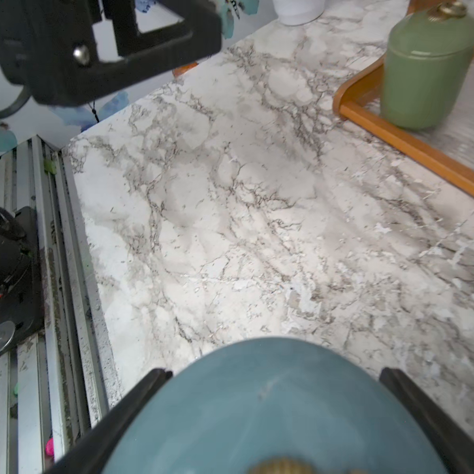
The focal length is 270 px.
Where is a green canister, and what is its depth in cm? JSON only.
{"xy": [433, 40], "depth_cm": 22.1}
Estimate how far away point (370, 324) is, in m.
0.212
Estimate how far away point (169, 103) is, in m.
0.462
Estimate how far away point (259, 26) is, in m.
0.598
